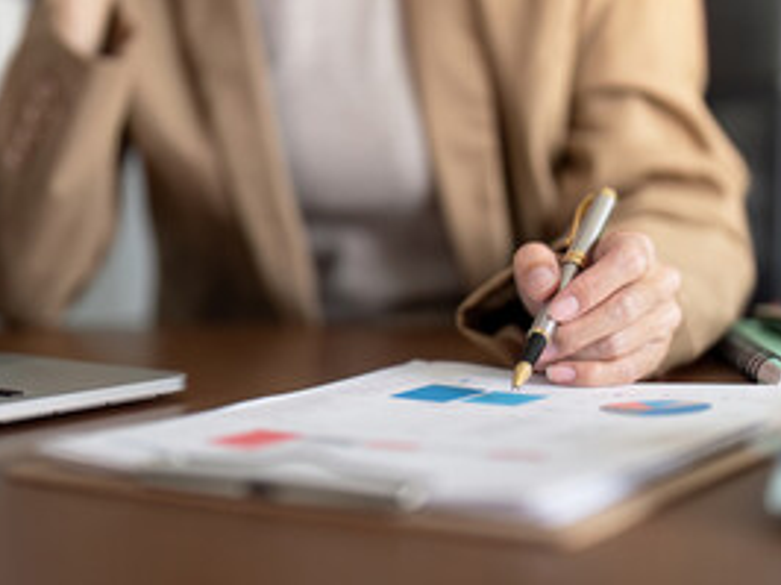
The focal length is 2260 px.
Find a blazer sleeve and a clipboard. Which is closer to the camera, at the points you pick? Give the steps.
Blazer sleeve: at (42, 177), depth ≈ 174.3 cm
Clipboard: at (438, 451), depth ≈ 103.7 cm
Compare the depths: 103.7 < 174.3
Closer: clipboard
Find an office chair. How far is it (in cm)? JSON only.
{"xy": [758, 95], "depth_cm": 195.6}
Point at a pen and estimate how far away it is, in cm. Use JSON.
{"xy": [568, 271], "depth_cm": 128.4}
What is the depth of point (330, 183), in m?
1.83
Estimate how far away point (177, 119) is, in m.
1.79
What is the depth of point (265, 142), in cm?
176.9
